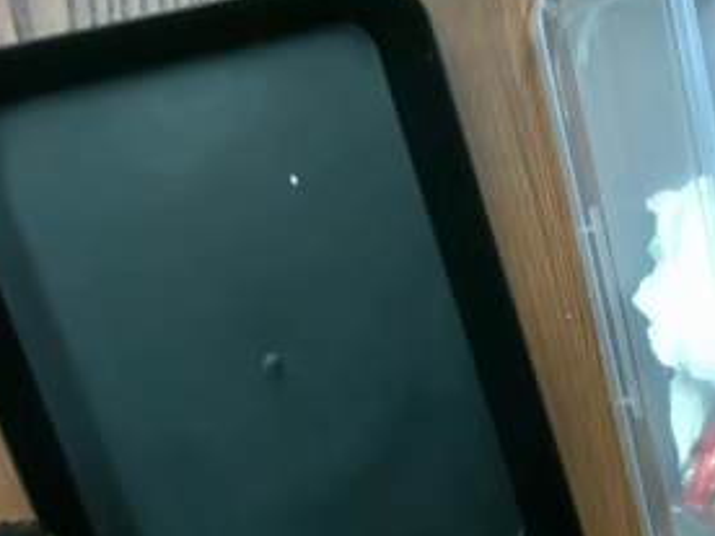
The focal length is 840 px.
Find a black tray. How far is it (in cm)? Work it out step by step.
Position in the image: (190, 174)
Opposite edges: (4, 434), (505, 285)
Size in the image = √((505 − 4)² + (434 − 285)²) = 523 px
Actual size ≈ 19.4 cm
Depth = focal length × actual size ÷ size in the image = 840 × 19.4 ÷ 523 = 31.2 cm
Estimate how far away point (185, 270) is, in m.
0.326
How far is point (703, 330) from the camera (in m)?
0.366
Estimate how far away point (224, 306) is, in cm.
33.2
